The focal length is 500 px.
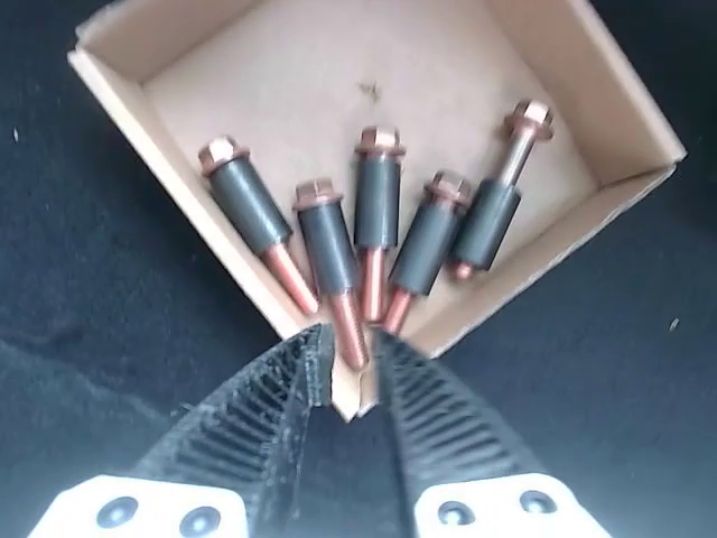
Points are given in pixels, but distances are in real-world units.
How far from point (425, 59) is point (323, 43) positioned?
0.046 meters

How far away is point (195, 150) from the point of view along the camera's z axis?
0.212 meters

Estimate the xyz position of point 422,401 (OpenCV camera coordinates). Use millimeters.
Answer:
(10, 27, 104)

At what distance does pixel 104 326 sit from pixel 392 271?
0.122 metres

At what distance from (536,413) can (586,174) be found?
110 mm

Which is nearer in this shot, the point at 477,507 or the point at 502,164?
the point at 477,507

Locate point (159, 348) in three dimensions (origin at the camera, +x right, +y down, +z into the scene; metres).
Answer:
(-0.089, 0.033, 0.213)

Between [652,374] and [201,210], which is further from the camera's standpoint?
[652,374]

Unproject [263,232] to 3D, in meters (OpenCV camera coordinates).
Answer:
(-0.042, -0.014, 0.195)

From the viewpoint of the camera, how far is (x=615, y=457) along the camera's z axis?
0.758 ft

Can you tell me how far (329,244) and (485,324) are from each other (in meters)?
0.080

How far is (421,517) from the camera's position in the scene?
0.244 ft

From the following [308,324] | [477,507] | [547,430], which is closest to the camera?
[477,507]

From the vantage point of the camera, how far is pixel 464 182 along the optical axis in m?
0.212

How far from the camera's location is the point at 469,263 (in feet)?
0.687

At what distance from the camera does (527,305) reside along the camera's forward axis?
9.04 inches

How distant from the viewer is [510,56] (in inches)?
9.04

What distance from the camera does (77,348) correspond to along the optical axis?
8.25 inches

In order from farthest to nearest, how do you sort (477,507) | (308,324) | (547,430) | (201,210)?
(547,430) > (308,324) > (201,210) > (477,507)

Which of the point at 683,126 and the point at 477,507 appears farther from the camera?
the point at 683,126

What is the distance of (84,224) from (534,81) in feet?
0.675

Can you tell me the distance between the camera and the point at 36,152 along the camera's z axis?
8.31 inches

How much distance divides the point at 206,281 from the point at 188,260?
0.039 ft
